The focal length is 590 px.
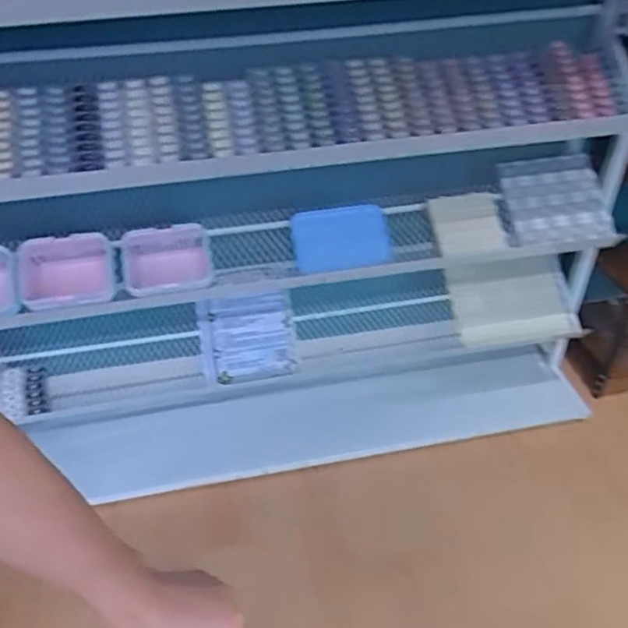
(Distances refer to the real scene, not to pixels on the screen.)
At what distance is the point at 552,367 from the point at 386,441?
1.644 feet

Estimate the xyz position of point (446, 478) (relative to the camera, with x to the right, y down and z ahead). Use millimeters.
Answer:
(317, 395, 1409)

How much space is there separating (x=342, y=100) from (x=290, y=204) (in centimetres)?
26.6

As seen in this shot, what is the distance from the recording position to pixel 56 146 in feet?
3.024

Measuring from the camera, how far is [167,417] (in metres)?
1.603

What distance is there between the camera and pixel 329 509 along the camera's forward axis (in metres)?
1.378

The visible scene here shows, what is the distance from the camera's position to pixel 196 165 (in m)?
0.947

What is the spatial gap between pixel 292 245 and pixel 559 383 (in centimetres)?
87.4

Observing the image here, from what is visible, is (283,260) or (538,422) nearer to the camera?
(283,260)

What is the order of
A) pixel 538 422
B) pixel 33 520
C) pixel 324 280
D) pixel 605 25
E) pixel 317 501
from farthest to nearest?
pixel 538 422
pixel 317 501
pixel 324 280
pixel 605 25
pixel 33 520

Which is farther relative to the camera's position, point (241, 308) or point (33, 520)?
point (241, 308)

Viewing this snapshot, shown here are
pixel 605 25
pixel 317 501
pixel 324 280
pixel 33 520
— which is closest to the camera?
pixel 33 520

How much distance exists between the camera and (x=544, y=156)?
118.5 cm

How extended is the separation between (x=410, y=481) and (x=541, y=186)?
736 millimetres

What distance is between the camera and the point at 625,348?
1.617m

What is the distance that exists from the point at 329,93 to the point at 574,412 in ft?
3.576

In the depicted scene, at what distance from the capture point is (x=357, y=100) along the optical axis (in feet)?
3.406

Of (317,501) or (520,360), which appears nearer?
(317,501)

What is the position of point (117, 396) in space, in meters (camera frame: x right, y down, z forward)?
(-0.524, 0.221, 1.566)

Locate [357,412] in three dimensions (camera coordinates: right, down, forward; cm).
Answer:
(12.0, 27.4, 163.6)

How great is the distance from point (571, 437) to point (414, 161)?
2.850 feet

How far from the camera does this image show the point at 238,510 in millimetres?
1369

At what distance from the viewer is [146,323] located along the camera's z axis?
1.332 meters
